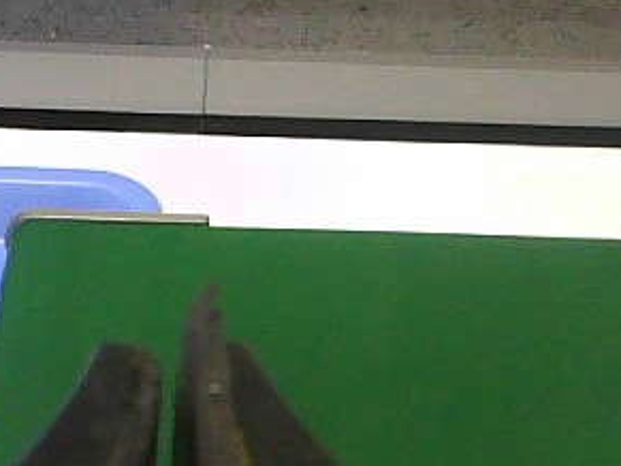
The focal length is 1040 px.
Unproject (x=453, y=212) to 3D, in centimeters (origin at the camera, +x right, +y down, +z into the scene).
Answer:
(7.4, -1.1, 56.5)

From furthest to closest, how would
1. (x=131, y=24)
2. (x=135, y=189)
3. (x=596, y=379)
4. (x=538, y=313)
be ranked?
(x=131, y=24) > (x=135, y=189) > (x=538, y=313) > (x=596, y=379)

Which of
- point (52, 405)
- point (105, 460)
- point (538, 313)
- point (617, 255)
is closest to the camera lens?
point (105, 460)

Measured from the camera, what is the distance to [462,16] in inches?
22.42

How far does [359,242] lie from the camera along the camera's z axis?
1.372 ft

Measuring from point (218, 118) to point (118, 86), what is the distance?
0.205 ft

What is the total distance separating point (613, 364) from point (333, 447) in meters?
0.11

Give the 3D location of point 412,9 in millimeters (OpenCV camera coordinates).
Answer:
(54, -119, 565)

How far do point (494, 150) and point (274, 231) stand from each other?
0.789 feet

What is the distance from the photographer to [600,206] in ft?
1.92

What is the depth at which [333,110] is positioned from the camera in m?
0.61

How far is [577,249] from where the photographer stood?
0.43m

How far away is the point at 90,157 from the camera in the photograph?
0.58 metres

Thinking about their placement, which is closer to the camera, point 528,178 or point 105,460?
point 105,460

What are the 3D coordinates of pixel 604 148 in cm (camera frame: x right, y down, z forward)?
(16.8, -5.0, 63.3)

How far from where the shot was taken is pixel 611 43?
0.58 m

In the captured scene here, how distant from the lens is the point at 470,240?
42.6 cm

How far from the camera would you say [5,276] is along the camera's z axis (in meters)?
0.38

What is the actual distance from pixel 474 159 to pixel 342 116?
0.08 metres

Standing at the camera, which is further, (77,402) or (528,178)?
(528,178)

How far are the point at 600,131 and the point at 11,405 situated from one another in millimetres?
411

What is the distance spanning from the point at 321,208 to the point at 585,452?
242 mm

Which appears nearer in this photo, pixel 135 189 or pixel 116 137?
pixel 135 189
